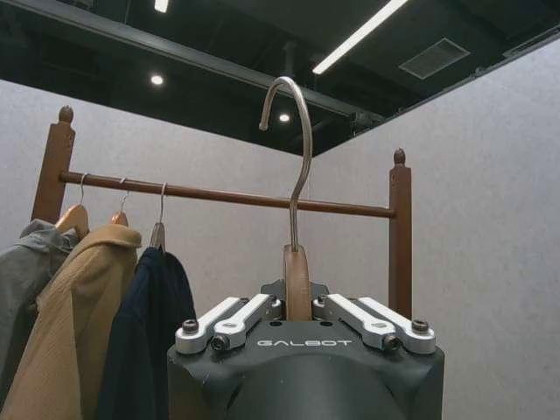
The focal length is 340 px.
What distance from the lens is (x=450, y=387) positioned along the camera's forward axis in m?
1.424

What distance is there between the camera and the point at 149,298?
0.548 m

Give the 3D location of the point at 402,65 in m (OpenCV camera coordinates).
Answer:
(1.452, -1.692, 3.925)

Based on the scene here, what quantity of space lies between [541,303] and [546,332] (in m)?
0.097

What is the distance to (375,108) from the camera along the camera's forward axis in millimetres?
4898

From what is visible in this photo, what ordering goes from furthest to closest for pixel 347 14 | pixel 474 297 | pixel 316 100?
1. pixel 316 100
2. pixel 347 14
3. pixel 474 297

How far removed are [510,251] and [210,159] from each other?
1.857 metres

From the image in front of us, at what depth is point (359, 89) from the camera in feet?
15.387

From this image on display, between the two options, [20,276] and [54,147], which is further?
[54,147]

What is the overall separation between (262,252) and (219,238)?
1.113 feet

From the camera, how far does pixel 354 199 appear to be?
2141 millimetres

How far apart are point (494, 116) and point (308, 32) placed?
2.472 metres

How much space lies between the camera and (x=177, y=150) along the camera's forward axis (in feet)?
7.716

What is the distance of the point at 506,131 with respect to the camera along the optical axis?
1.413 metres

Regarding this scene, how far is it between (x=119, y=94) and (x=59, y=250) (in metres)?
3.688

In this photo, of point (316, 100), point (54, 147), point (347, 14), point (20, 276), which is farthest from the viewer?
point (316, 100)

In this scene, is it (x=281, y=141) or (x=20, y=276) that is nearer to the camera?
(x=20, y=276)

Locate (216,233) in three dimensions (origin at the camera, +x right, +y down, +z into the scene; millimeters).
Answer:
(-421, 148, 2403)

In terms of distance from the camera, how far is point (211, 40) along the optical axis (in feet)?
13.025

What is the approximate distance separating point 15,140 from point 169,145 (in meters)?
0.862

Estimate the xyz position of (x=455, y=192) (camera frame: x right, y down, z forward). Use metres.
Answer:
(0.827, -0.088, 1.581)

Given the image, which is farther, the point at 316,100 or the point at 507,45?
the point at 316,100

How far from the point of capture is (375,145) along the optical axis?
6.984ft
